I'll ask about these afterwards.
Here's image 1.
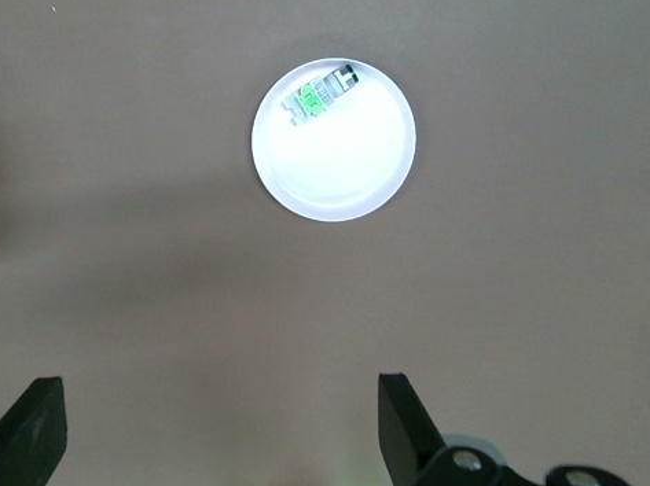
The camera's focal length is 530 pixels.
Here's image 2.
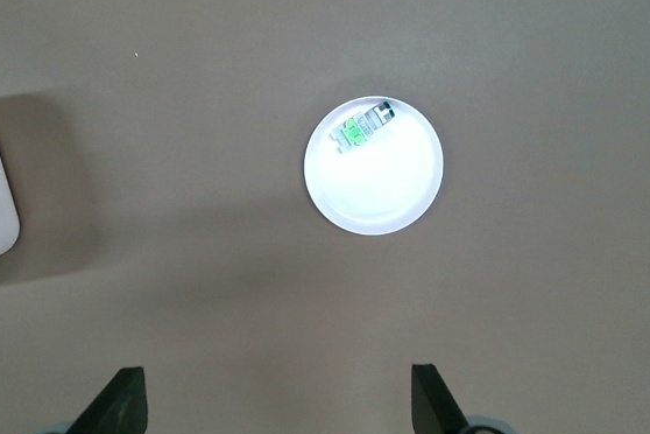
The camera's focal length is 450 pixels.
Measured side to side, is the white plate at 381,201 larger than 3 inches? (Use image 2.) yes
